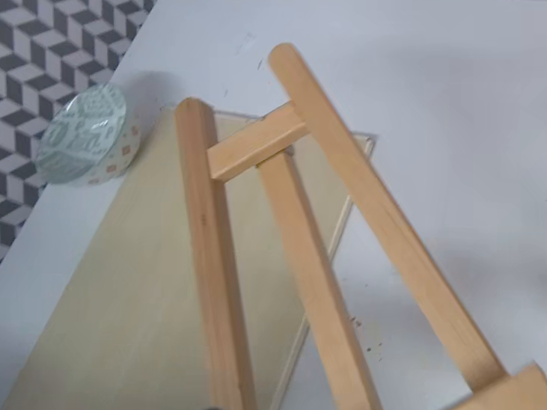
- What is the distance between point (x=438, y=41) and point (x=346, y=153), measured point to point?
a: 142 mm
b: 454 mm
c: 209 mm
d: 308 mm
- d
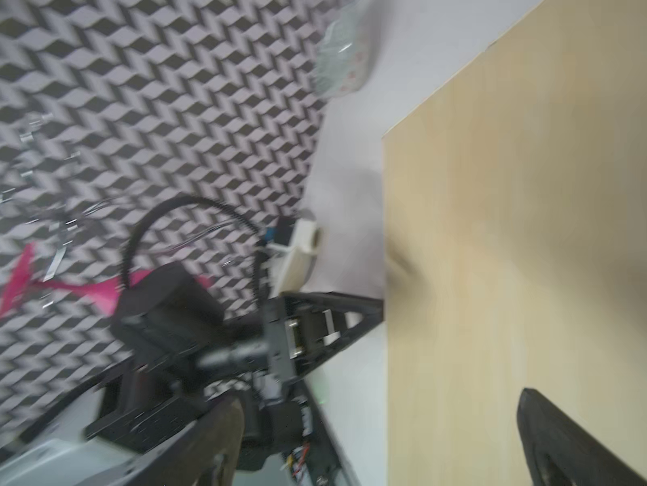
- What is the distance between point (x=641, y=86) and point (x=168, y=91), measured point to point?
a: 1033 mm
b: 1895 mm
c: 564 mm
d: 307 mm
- c
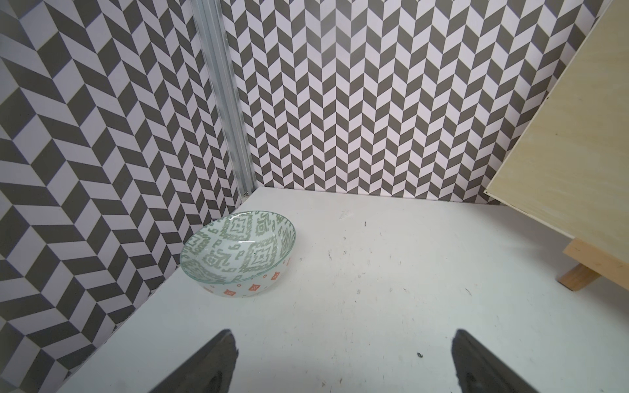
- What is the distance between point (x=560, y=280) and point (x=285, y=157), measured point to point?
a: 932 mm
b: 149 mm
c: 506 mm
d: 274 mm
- c
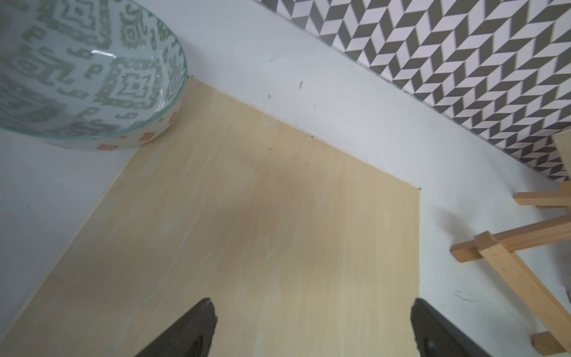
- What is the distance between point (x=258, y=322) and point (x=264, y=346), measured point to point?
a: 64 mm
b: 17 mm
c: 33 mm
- b
